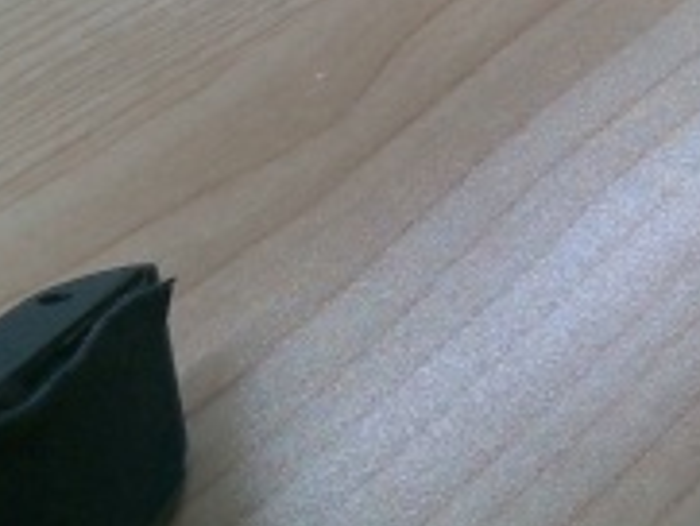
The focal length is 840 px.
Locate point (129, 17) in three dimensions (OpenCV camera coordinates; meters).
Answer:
(-0.030, -0.035, 0.132)

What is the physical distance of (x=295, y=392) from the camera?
0.103m

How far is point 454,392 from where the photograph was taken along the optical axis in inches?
3.89

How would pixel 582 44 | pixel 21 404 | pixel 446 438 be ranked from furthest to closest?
pixel 582 44, pixel 446 438, pixel 21 404

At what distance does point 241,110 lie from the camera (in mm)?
122

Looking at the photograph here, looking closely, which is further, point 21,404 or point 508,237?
point 508,237

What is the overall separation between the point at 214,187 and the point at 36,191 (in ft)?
0.076

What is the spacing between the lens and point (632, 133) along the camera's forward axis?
0.110m

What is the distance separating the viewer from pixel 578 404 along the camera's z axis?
95mm

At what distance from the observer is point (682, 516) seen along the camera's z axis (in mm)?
87

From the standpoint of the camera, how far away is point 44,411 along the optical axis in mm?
71

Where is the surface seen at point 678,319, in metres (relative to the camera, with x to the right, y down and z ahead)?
(0.040, 0.007, 0.097)

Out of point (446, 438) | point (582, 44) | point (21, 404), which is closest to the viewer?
point (21, 404)

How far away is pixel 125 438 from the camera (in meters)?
0.082

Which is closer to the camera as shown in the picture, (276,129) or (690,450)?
(690,450)

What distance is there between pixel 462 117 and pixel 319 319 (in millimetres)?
34

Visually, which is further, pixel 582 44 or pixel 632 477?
pixel 582 44

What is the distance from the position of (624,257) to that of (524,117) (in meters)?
0.025

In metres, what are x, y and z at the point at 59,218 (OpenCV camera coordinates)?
(-0.036, -0.005, 0.119)

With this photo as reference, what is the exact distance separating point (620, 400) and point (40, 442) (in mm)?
60

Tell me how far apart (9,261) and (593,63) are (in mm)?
81

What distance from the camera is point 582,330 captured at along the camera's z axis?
3.90 inches
